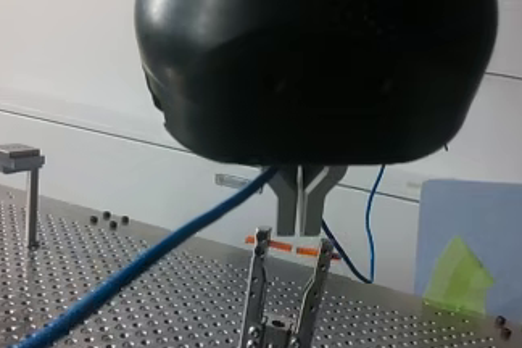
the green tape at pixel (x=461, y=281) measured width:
69 mm
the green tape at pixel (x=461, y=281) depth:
611 mm
